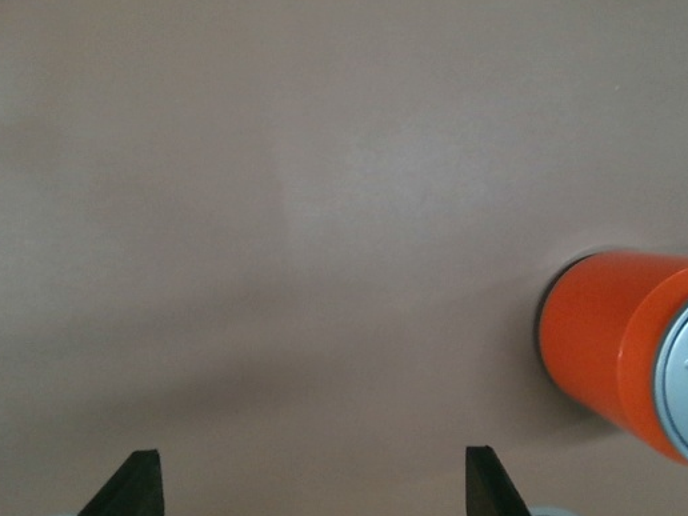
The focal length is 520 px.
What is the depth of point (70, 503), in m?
0.584
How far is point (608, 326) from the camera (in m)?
0.450
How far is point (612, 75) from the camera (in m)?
0.563
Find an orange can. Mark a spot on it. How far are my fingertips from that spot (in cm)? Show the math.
Where the fingertips would meet: pixel (314, 455), depth: about 16.4 cm
Orange can: pixel (658, 339), depth: about 39.4 cm
Forward = object depth - fingertip depth = 39.4 - 16.4 = 23.0 cm
Right of the fingertips: about 24.9 cm
Down from the fingertips: about -0.4 cm
Total distance = sqrt(forward^2 + right^2 + down^2) = sqrt(23.0^2 + 24.9^2 + (-0.4)^2) = 33.9 cm
